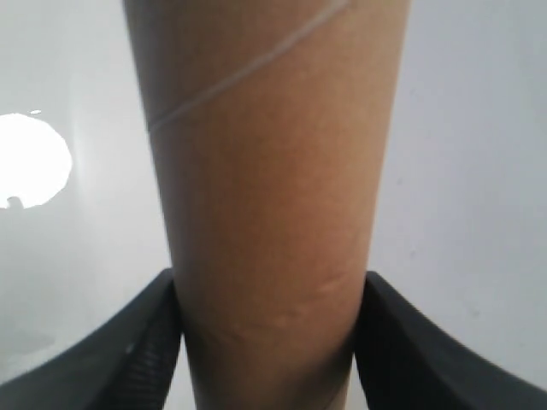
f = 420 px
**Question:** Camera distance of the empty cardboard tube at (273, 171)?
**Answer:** 3.0 inches.

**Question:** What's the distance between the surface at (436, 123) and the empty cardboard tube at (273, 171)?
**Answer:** 26.4 inches.

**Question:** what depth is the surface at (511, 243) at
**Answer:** 24.2 inches.

